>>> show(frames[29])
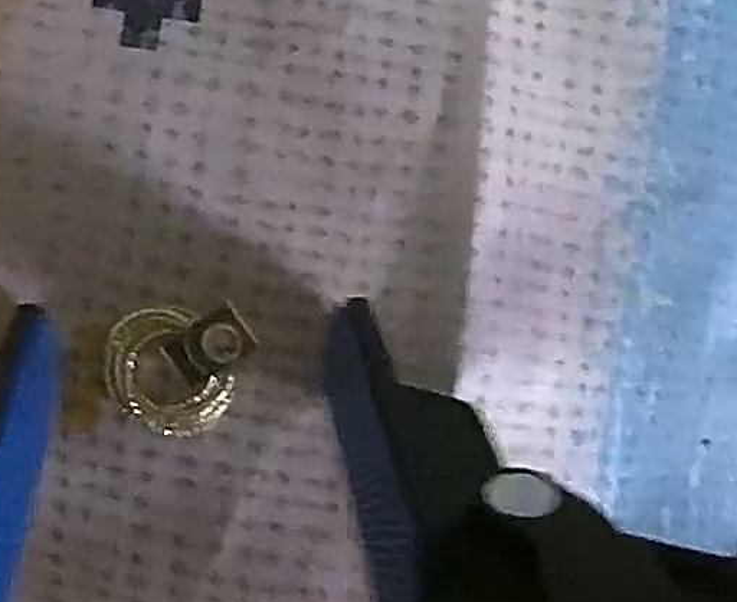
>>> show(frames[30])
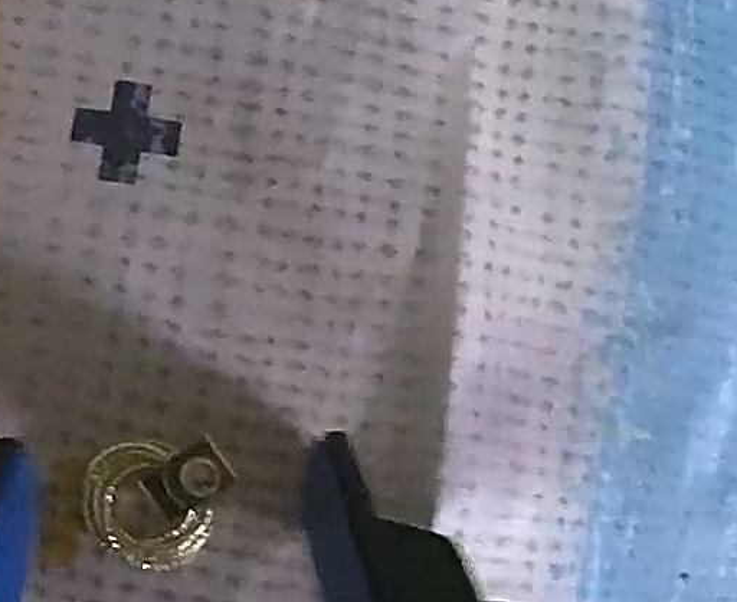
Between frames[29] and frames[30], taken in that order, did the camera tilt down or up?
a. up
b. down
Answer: a.
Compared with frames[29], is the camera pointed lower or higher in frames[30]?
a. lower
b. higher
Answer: b.
